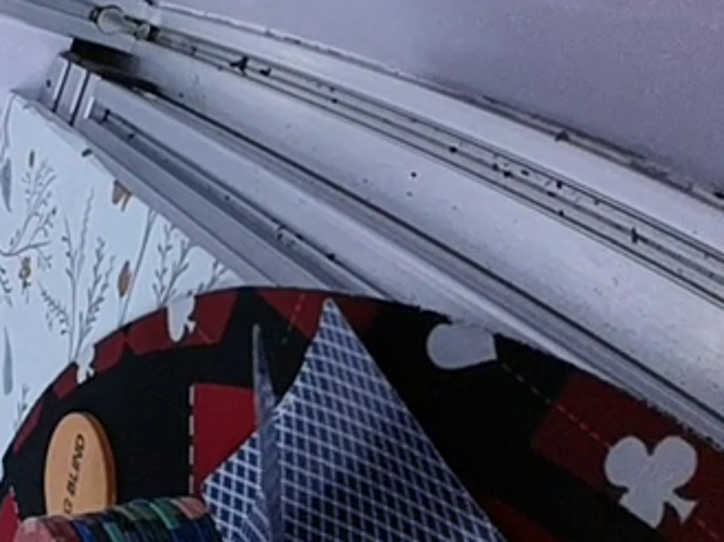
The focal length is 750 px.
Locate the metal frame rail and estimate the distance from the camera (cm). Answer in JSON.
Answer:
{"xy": [571, 239], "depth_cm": 17.7}

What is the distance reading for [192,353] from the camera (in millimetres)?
187

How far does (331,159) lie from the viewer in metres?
0.24

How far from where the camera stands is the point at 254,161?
222mm

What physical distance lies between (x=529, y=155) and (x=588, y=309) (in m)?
0.04

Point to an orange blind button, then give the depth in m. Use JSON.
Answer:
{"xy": [80, 470], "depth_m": 0.217}

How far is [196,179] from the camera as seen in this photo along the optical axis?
23.5 centimetres

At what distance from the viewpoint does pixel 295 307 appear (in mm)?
162

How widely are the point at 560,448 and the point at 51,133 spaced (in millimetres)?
255

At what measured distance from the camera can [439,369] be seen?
0.435ft

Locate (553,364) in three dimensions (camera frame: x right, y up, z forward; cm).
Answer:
(3.1, -1.5, 11.8)

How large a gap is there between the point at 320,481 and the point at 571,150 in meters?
0.10

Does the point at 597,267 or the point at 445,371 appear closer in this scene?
the point at 445,371

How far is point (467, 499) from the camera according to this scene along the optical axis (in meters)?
0.12

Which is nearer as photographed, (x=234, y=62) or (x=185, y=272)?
(x=185, y=272)

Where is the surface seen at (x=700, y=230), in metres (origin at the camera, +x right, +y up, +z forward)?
(0.074, 0.010, 0.154)

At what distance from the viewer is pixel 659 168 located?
6.44 inches

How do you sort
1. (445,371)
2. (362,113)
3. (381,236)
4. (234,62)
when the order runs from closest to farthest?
(445,371) → (381,236) → (362,113) → (234,62)

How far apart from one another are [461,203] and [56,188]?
165mm
